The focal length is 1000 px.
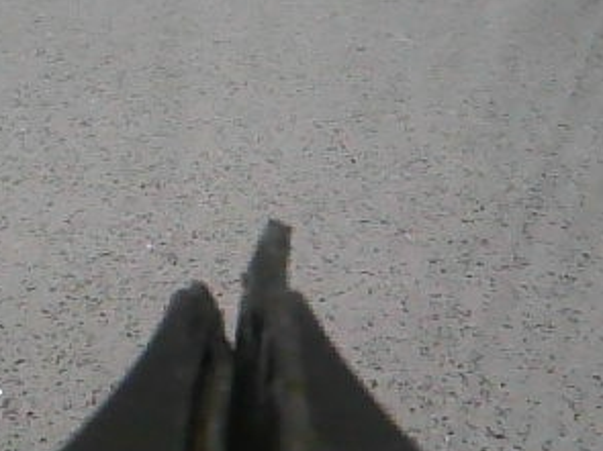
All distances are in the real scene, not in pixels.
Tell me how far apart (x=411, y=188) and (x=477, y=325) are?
10.6 cm

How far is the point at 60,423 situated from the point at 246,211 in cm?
15.3

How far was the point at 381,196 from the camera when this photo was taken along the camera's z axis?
481 mm

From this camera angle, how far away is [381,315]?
402mm

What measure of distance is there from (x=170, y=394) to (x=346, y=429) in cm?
1.7

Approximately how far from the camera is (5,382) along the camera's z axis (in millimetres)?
356

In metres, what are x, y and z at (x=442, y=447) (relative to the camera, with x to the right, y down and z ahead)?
(0.046, 0.073, 0.344)

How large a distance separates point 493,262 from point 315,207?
85 mm

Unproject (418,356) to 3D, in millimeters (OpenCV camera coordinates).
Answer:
(43, 48, 383)

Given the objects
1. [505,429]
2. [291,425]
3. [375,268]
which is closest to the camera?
[291,425]

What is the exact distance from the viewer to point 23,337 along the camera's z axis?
1.235 ft

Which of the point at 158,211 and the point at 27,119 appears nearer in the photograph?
the point at 158,211

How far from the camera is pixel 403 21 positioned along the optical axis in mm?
686

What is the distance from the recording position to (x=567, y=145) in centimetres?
53.8

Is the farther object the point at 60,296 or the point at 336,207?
the point at 336,207

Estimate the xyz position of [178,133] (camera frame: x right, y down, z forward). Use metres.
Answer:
(-0.065, -0.048, 0.525)

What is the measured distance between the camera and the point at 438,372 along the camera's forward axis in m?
0.38

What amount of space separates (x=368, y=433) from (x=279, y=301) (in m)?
0.03

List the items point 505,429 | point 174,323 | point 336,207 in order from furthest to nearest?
point 336,207 → point 505,429 → point 174,323

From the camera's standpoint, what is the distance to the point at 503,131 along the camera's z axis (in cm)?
55.1

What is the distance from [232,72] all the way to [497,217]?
201mm

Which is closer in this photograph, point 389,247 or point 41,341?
point 41,341

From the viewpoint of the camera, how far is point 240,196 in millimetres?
473
